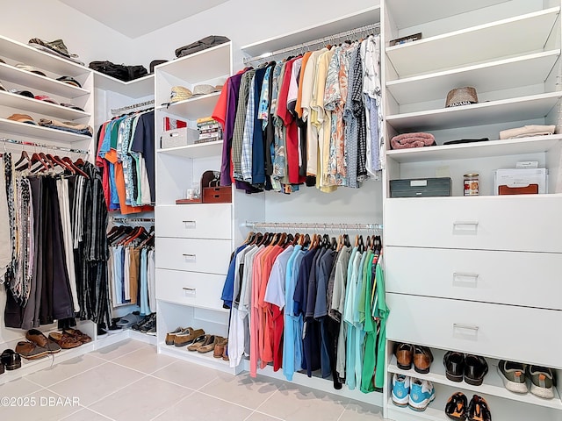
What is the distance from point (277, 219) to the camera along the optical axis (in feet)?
8.53

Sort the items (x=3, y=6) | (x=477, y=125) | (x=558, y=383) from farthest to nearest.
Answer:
1. (x=3, y=6)
2. (x=477, y=125)
3. (x=558, y=383)

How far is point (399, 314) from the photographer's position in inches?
68.6

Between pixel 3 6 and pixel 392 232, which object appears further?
pixel 3 6

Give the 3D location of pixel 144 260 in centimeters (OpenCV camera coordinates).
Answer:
(-114, 42, 282)

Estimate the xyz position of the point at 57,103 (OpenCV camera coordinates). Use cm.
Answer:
(-177, -85, 268)

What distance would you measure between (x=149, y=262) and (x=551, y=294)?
262 centimetres

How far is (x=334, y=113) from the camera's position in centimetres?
188

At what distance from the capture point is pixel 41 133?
263 centimetres

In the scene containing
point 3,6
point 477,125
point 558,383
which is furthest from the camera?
point 3,6

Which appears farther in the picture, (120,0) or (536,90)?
(120,0)

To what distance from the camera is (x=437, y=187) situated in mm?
1727

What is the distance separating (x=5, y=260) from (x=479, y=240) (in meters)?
2.73

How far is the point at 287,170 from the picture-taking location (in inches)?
80.5

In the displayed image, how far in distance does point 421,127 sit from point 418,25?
66 cm

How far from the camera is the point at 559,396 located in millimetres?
1536

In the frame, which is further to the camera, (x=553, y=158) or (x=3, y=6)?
(x=3, y=6)

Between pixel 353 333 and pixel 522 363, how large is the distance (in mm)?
799

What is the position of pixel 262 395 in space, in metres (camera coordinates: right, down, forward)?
(-0.11, 1.13, 2.06)

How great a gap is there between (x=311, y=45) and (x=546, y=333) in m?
2.01

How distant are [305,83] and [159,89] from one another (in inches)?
55.2

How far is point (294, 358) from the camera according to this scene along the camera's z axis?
197 centimetres

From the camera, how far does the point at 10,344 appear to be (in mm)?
2500
